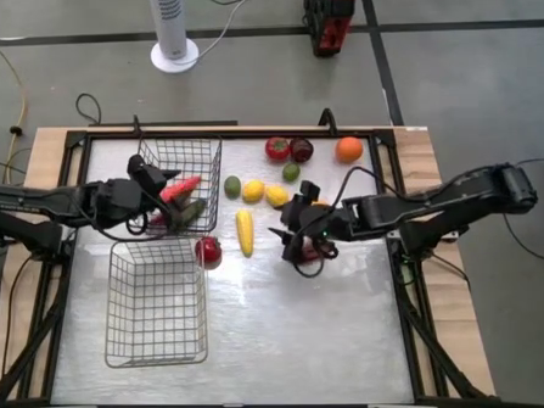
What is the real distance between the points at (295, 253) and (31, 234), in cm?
59.0
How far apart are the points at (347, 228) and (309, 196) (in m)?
0.14
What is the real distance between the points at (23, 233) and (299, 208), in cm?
60.5
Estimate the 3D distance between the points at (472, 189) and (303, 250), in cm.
33.8
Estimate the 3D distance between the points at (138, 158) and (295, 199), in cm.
35.5
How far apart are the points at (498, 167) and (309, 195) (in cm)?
34.7
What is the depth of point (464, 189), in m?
0.68
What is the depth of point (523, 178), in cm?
68.8
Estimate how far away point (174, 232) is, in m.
0.81
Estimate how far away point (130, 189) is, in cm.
70.5
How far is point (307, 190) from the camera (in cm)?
84.9
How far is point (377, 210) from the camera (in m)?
0.72
